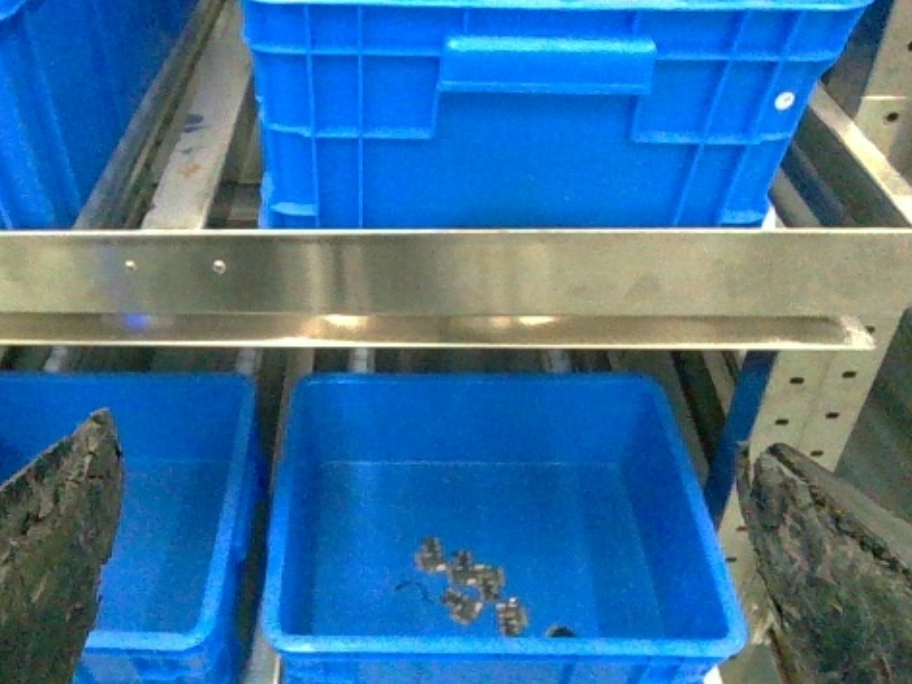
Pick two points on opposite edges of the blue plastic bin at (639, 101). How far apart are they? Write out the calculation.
Actual span ≈ 31.5 cm
Opposite edges: (245, 26), (853, 26)
Span in the image = 853 - 245 = 608 px
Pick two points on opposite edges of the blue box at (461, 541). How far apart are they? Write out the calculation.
Actual span ≈ 42.6 cm
Opposite edges: (270, 538), (717, 545)
Span in the image = sqrt((717 - 270)^2 + (545 - 538)^2) = 447 px
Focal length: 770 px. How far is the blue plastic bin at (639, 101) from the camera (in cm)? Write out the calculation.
Distance from the camera = focal length * actual span / span in the image = 770 * 31.5 / 608 = 39.9 cm
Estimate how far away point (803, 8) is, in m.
0.38
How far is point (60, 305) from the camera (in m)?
0.47
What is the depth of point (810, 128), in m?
0.55
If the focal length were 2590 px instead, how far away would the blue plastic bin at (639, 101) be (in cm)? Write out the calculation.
Distance from the camera = focal length * actual span / span in the image = 2590 * 31.5 / 608 = 134.2 cm
